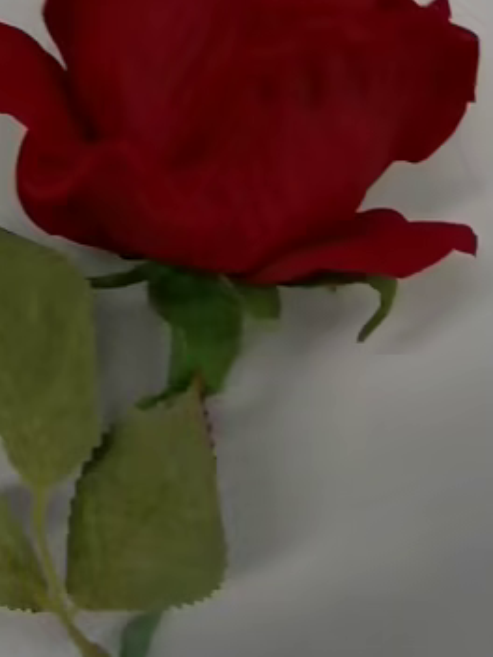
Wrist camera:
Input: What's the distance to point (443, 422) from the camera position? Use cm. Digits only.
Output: 17
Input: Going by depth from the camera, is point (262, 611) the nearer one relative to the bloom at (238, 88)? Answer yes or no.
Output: No
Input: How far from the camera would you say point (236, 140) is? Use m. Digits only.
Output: 0.10
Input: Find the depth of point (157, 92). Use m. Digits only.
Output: 0.10
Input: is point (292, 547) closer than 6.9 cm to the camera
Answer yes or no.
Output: No
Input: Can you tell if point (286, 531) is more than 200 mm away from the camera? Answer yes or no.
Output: No
